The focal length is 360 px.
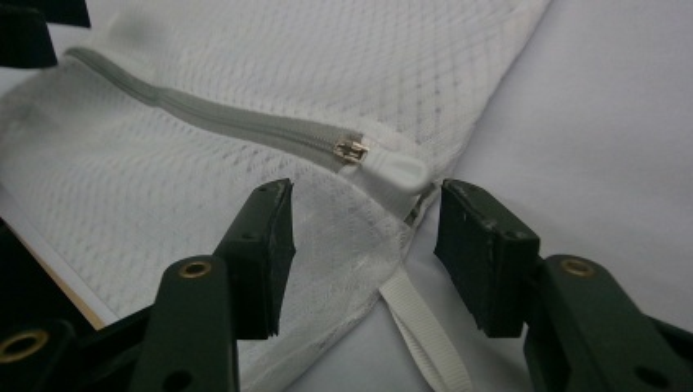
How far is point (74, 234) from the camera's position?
0.544 feet

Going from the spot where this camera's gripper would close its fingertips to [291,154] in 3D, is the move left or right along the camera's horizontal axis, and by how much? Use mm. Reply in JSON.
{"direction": "left", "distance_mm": 29}

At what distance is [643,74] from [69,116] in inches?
11.25

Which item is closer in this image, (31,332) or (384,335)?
(31,332)

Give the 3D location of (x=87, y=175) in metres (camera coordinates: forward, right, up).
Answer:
(0.180, -0.132, 0.011)

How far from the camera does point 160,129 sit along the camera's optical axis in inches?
7.26

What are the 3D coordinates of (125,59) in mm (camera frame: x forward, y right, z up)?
(213, -133, 83)

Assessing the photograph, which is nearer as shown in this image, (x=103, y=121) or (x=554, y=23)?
(x=554, y=23)

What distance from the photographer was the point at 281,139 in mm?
141

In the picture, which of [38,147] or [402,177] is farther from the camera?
[38,147]

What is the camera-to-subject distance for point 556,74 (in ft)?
0.426

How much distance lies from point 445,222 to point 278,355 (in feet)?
0.191

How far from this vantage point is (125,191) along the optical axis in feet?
0.547

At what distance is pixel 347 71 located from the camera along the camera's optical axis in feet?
0.509

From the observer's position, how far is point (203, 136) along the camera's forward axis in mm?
171

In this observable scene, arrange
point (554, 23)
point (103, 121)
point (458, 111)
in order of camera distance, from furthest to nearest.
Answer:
point (103, 121)
point (554, 23)
point (458, 111)

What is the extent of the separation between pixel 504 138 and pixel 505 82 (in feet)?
0.077

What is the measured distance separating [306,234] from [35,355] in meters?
0.070

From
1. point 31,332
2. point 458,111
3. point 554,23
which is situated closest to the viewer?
point 31,332

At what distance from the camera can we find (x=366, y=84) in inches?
5.65

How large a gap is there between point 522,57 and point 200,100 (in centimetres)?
14.8

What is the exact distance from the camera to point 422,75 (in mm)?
134

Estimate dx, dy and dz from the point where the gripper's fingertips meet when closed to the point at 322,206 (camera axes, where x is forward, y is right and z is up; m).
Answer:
(0.001, -0.016, 0.005)

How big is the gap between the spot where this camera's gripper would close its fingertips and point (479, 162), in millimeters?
41

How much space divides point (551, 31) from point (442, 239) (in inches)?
4.15

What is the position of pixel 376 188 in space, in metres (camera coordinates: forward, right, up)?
(0.105, 0.009, 0.002)

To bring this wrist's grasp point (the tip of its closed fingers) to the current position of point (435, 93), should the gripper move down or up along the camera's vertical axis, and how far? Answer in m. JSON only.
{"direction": "up", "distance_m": 0.045}
